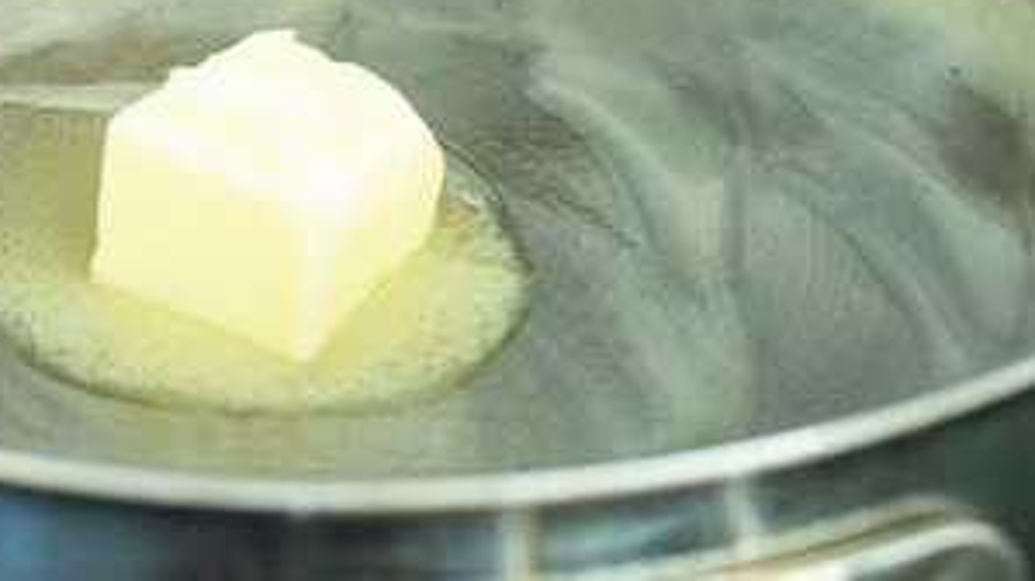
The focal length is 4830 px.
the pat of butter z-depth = 57.3 centimeters
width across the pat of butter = 3.9 centimeters
